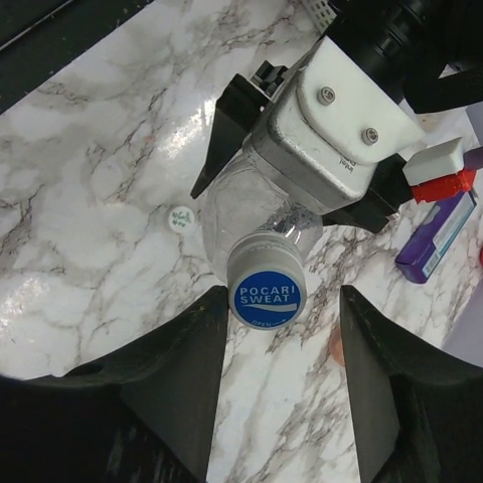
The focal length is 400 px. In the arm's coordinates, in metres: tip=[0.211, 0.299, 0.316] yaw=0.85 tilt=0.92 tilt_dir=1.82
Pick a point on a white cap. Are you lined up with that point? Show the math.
White cap: at (267, 281)
Spot straight below the gripper: (283, 295)
Error right in the image: about -0.008 m
Error up in the image: about 0.008 m
Image right, in the arm's axes = (cos(yaw), sin(yaw)) = (cos(0.85), sin(0.85)) = (0.660, 0.751)
Image up, in the arm's axes = (-sin(yaw), cos(yaw)) = (-0.751, 0.660)
Move = error right * image right + error up * image up = -0.008 * (0.660, 0.751) + 0.008 * (-0.751, 0.660) = (-0.011, -0.001) m
Target = tip + move = (0.211, 0.299) + (-0.011, -0.001) = (0.200, 0.298) m
Distance to move = sqrt((-0.011)^2 + (-0.001)^2) = 0.011 m
Lined up (within 0.02 m)? 0.011 < 0.02, so yes
